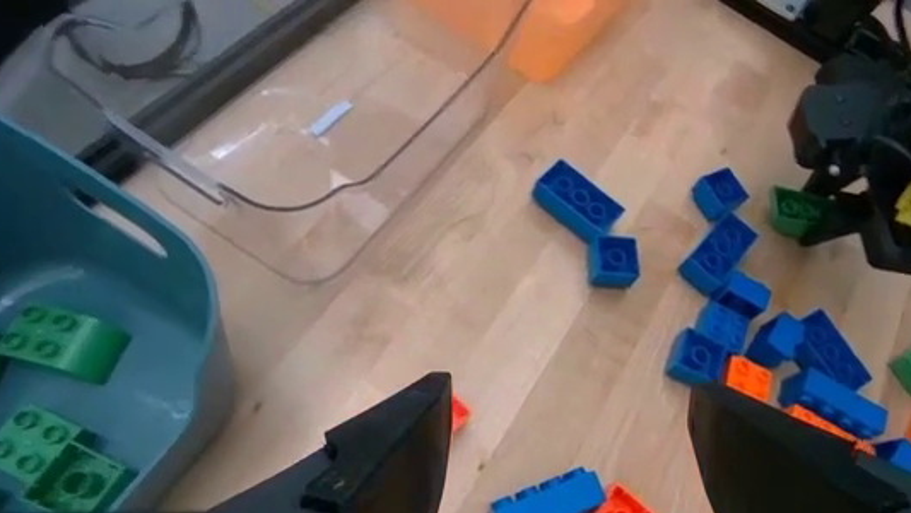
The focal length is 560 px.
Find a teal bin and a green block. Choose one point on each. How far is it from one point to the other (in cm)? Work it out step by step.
Teal bin: pixel (64, 259), depth ≈ 32.4 cm
Green block: pixel (55, 339), depth ≈ 29.5 cm
Gap across the image ≈ 5.0 cm
Depth gap = 32.4 − 29.5 = 2.9 cm
Straight-line distance = √(gap across the image² + depth gap²) = √(5.0² + 2.9²) = 5.8 cm
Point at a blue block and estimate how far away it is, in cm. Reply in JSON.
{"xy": [568, 495], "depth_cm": 31.4}
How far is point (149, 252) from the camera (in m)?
0.27
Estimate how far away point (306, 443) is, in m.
0.32
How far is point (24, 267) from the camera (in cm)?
31.8
